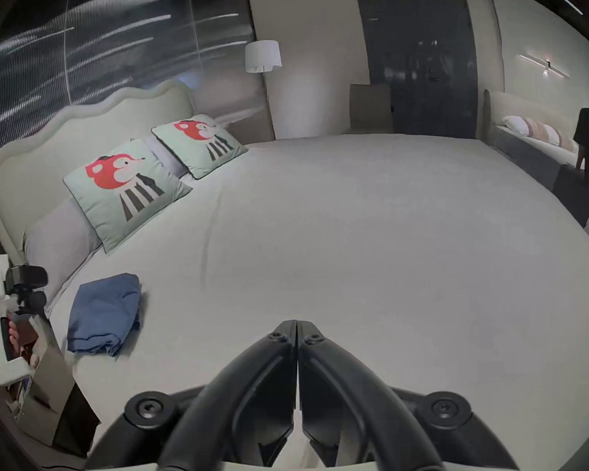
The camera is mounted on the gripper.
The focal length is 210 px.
Check the photo: how much farther is point (266, 114) than point (392, 74)? I need it in millimeters. 602 mm.
